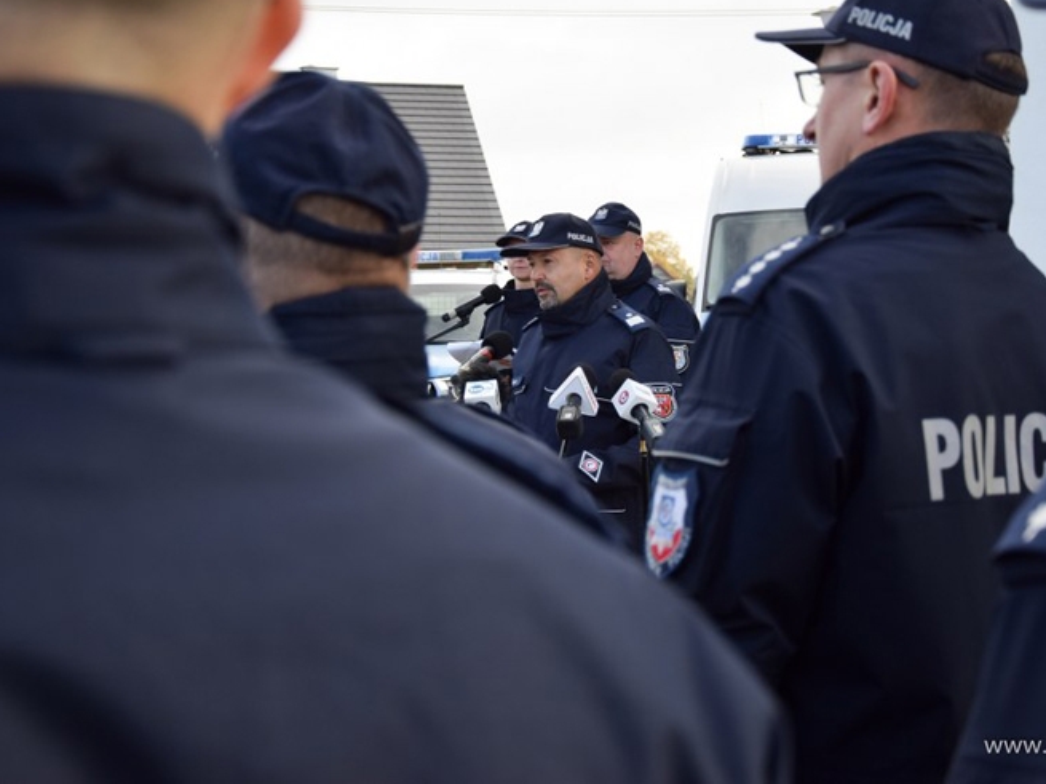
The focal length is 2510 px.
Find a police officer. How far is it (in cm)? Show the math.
Position in the image: (361, 261)
Edge pixels: (259, 98), (607, 535)
Size in pixels = sqrt((607 - 259)^2 + (535 - 98)^2) = 559 px
True size: about 55.8 cm
Distance from the camera = focal length * true size / size in pixels = 2510 * 55.8 / 559 = 250.6 cm
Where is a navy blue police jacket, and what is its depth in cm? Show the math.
Position in the image: (401, 384)
Edge pixels: (293, 300), (615, 534)
Size in pixels = sqrt((615 - 293)^2 + (534 - 300)^2) = 398 px
True size: about 39.0 cm
Distance from the camera = focal length * true size / size in pixels = 2510 * 39.0 / 398 = 246.0 cm
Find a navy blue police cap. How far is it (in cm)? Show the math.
Position in the image: (922, 21)
Edge pixels: (756, 34), (1018, 31)
Size in pixels = sqrt((1018 - 756)^2 + (34 - 31)^2) = 262 px
True size: about 30.4 cm
Distance from the camera = focal length * true size / size in pixels = 2510 * 30.4 / 262 = 291.2 cm
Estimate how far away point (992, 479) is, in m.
2.729
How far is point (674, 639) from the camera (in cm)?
152.6
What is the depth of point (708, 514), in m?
2.668
